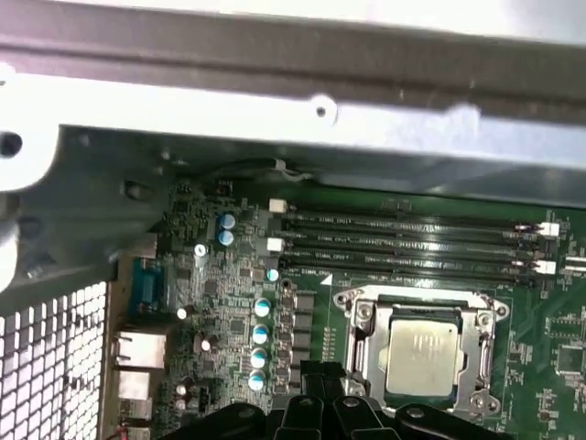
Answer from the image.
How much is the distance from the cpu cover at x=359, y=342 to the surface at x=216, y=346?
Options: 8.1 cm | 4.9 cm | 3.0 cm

8.1 cm

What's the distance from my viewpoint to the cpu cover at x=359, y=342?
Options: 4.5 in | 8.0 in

8.0 in

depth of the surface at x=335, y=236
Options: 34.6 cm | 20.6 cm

20.6 cm

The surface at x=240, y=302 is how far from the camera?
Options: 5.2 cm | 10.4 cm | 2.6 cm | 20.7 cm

20.7 cm

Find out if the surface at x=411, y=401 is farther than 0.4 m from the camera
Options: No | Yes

No

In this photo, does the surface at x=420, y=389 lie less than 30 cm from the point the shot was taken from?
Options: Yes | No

Yes

